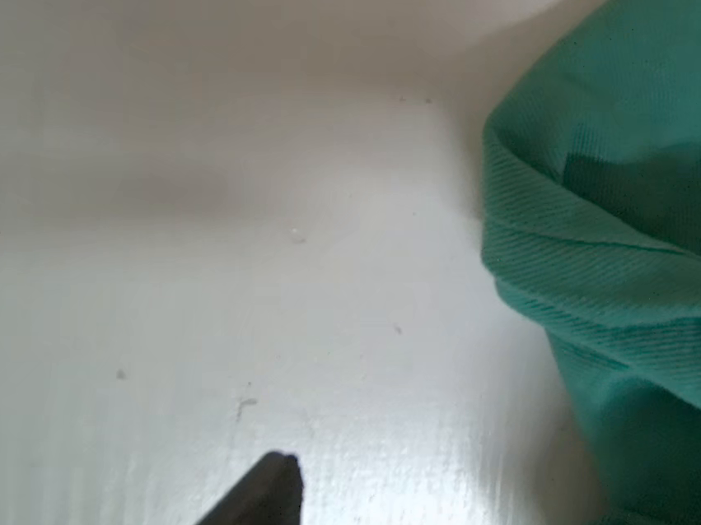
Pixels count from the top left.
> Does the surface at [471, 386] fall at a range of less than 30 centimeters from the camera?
Yes
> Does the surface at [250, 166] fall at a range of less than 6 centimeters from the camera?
No
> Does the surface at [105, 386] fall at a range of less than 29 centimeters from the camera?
Yes
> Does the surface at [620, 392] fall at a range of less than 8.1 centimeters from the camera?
No
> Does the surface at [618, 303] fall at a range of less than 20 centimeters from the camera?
Yes
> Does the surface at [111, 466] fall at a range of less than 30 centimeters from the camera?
Yes
